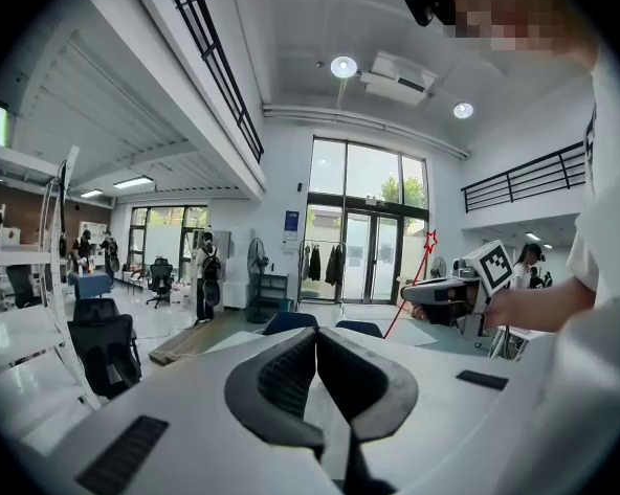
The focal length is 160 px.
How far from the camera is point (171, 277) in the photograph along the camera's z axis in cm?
409.3

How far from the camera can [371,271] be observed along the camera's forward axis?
14.418 ft

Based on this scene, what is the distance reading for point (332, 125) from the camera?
430.4 centimetres

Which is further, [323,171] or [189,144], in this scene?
[323,171]

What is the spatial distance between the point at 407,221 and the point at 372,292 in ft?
8.30

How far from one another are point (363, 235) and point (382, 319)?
234.6 centimetres

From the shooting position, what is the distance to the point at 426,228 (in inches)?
177.89

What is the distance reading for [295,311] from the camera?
356.4cm

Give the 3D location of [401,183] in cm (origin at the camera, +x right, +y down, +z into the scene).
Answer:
(296.8, -210.8, 452.2)

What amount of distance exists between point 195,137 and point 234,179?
4.191 feet

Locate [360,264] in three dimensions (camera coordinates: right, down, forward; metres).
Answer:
(1.462, 0.482, 4.403)

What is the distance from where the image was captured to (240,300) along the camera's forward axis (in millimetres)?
3336

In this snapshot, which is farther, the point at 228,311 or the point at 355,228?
the point at 355,228

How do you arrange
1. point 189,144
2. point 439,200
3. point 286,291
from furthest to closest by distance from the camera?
point 439,200 → point 286,291 → point 189,144

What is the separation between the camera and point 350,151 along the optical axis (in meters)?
4.56

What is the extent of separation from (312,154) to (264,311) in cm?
453.7

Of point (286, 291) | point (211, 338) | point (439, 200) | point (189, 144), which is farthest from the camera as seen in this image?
point (439, 200)

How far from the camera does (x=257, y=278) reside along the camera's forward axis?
3653 millimetres

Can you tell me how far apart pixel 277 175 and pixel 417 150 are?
15.807 feet

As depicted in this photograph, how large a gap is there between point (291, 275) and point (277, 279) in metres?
0.39

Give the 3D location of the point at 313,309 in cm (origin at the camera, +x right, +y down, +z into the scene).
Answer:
(8.5, 153.2, 375.0)

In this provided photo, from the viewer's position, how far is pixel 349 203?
14.429 feet

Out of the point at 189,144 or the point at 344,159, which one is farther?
the point at 344,159
